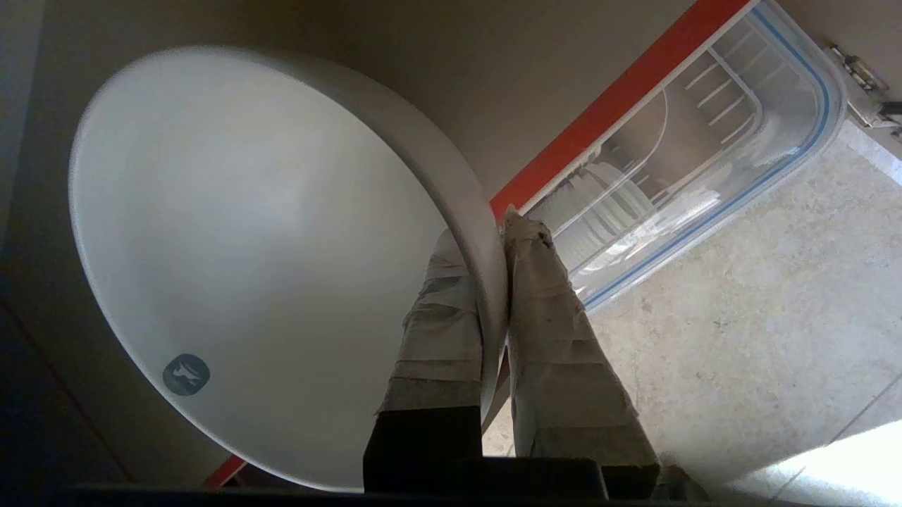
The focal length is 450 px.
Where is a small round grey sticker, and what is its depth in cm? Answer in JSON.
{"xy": [186, 372], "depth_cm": 15.2}
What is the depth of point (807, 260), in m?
0.518
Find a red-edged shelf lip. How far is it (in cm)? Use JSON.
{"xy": [609, 104], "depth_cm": 13.5}
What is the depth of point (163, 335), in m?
0.150
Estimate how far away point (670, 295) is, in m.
0.600
